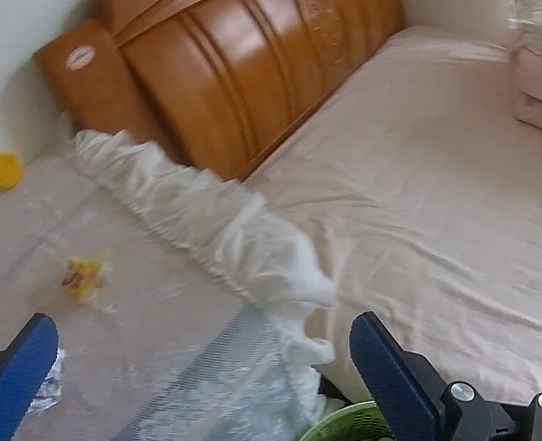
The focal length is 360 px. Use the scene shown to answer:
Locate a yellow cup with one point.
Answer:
[5,170]

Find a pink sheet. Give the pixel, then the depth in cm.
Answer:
(463, 241), 67.3 cm

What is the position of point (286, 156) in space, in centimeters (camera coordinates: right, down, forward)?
(4.2, -16.7, 92.6)

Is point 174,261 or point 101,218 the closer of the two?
point 174,261

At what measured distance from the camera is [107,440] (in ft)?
0.793

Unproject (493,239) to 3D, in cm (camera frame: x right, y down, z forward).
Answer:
(48.9, 4.0, 66.2)

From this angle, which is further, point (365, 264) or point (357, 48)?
point (357, 48)

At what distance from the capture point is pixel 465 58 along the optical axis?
1.143 m

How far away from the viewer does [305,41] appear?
0.909 meters

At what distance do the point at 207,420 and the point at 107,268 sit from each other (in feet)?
0.669

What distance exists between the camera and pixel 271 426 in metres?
0.406

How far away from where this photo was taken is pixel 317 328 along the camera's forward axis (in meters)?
0.625

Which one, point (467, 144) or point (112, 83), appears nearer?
point (112, 83)

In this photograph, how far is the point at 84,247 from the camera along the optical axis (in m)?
0.401

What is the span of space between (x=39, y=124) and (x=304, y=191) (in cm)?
60.9

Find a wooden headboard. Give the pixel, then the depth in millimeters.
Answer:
(250, 56), 782 millimeters

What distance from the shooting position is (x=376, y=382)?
9.5 centimetres

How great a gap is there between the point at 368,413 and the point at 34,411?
47.3cm

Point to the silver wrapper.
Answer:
[48, 391]

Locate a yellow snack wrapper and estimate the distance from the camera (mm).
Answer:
[86,279], 329 mm

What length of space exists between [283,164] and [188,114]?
0.979ft

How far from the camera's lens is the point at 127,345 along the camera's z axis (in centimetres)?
30.3
